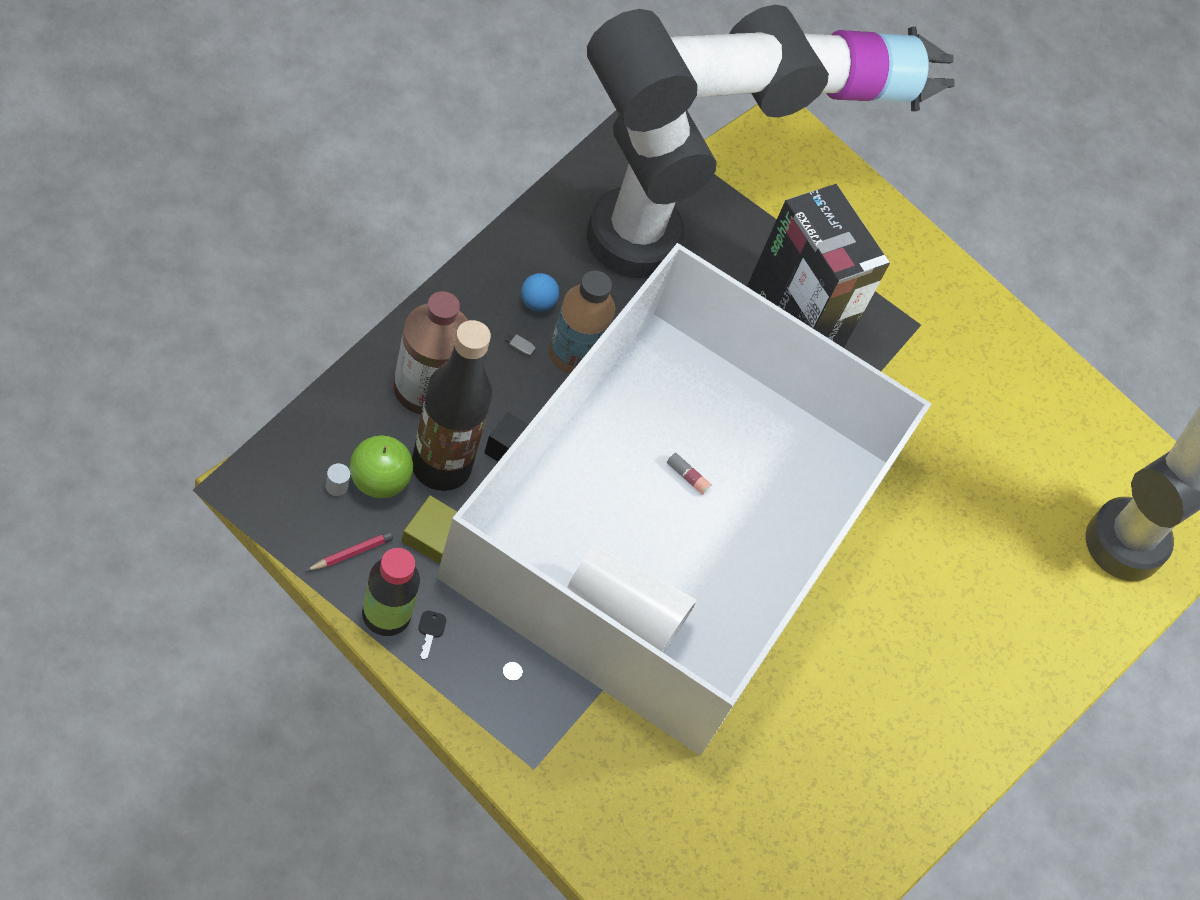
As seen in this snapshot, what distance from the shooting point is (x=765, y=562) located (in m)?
1.904

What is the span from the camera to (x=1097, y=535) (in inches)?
77.38

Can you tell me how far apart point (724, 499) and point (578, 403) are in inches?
6.91

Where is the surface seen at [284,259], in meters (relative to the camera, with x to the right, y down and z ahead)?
(-0.509, -0.307, 3.105)

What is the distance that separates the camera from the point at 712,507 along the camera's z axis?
1.925 m

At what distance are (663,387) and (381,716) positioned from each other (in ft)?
3.127

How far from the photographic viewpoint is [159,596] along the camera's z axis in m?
2.769

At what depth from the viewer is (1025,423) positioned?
2.057m

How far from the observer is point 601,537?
1.883 metres

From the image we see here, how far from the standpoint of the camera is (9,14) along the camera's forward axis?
3.248 meters

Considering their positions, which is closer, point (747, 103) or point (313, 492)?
point (313, 492)

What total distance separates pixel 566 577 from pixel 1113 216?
1.987 meters

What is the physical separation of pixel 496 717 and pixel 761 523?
34.7 centimetres

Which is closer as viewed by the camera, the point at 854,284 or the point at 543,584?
the point at 543,584

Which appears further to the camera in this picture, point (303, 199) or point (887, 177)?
point (887, 177)

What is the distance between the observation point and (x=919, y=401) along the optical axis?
6.217 feet

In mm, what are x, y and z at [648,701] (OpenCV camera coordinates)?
(45, 231, 1770)
